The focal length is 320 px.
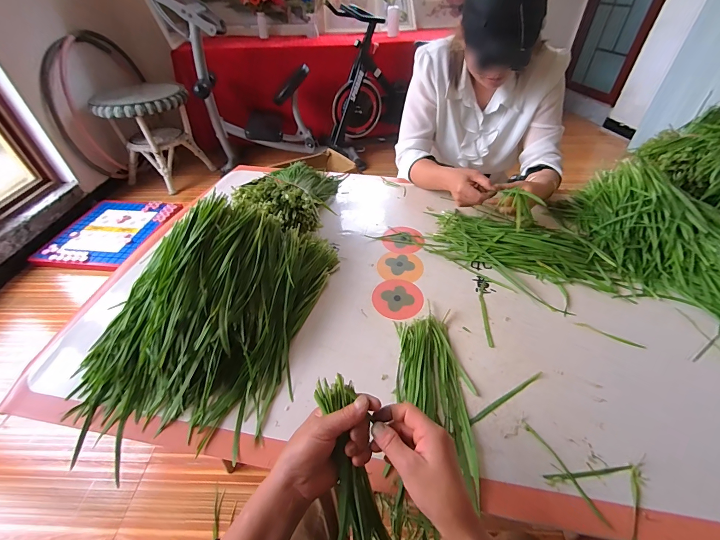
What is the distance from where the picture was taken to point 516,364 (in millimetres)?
500

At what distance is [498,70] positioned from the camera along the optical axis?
28.89 inches

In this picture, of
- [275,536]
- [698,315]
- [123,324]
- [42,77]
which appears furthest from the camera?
[42,77]

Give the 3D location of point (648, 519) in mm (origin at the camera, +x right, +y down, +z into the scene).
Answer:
(325, 281, 363)

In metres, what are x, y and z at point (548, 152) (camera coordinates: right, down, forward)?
(0.491, -0.305, 0.841)

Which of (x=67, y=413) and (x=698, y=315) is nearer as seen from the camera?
(x=67, y=413)

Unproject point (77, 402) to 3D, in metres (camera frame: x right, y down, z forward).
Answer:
(-0.408, 0.191, 0.467)

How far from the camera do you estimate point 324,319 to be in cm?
57.3

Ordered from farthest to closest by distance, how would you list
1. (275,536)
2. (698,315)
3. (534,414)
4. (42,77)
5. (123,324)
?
1. (42,77)
2. (698,315)
3. (123,324)
4. (534,414)
5. (275,536)

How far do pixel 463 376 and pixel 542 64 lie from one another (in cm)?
78.7

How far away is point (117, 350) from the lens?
494 mm

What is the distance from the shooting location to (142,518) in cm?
95.9

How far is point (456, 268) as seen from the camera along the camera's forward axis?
66.2 centimetres

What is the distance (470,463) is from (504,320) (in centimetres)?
25.0

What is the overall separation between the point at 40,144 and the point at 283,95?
4.650 feet

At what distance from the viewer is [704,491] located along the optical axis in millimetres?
424

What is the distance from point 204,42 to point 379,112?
122.7cm

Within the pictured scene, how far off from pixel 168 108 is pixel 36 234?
3.243 feet

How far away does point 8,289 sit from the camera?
1503mm

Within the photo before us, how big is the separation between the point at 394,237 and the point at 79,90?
91.15 inches

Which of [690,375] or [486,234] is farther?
[486,234]

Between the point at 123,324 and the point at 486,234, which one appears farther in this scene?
the point at 486,234

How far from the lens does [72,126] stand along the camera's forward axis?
1.88 m
